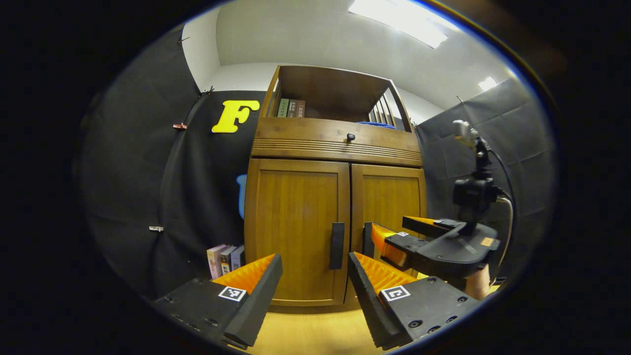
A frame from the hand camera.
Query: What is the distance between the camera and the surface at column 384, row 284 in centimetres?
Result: About 7.7cm
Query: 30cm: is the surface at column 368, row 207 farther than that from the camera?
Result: Yes
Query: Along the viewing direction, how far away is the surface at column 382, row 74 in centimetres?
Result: About 180.6cm
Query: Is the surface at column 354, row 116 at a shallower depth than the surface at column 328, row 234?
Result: No
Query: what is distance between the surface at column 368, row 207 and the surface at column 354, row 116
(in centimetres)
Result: About 78.7cm
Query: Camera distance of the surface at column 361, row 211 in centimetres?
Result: About 40.6cm
